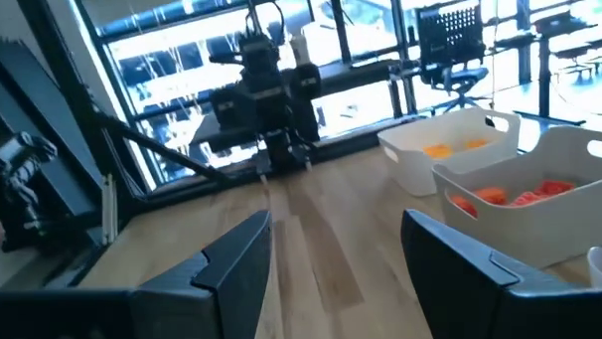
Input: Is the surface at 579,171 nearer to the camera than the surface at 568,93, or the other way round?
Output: The surface at 579,171.
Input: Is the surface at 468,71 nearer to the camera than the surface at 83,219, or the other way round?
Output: The surface at 83,219.
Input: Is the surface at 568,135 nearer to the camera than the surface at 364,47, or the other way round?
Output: The surface at 568,135.
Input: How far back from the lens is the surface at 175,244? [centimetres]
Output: 55.6cm.
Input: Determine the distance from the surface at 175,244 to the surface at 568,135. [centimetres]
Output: 60.2cm.
